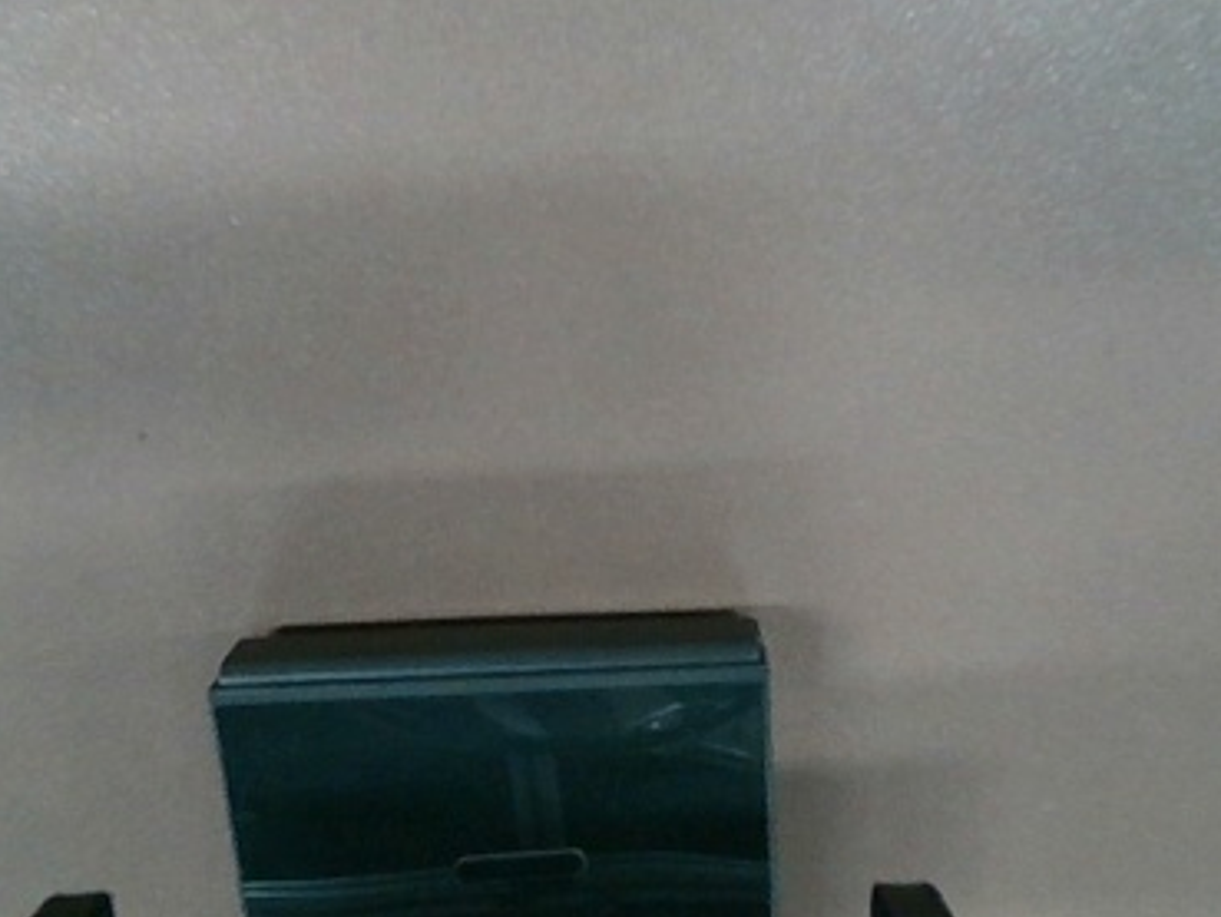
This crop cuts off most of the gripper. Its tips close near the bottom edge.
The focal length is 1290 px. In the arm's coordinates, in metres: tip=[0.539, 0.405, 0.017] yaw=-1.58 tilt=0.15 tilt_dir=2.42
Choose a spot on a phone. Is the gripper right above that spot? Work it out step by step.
Phone: at (497, 905)
Going straight down, the gripper lands at: (498, 901)
Offset right in the image ≈ 0.000 m
Offset up in the image ≈ -0.001 m
Image right, in the arm's axes = (cos(yaw), sin(yaw)) = (cos(-1.58), sin(-1.58)) = (-0.009, -1.000)
Image up, in the arm's axes = (-sin(yaw), cos(yaw)) = (1.000, -0.009)
Move = offset right * image right + offset up * image up = 0.000 * (-0.009, -1.000) + (-0.001) * (1.000, -0.009) = (-0.001, 0.000) m
New position = tip + move = (0.539, 0.405) + (-0.001, 0.000) = (0.538, 0.405) m
Distance to move = sqrt((-0.001)^2 + 0.000^2) = 0.001 m
Lined up (within 0.02 m)? 0.001 < 0.02, so yes
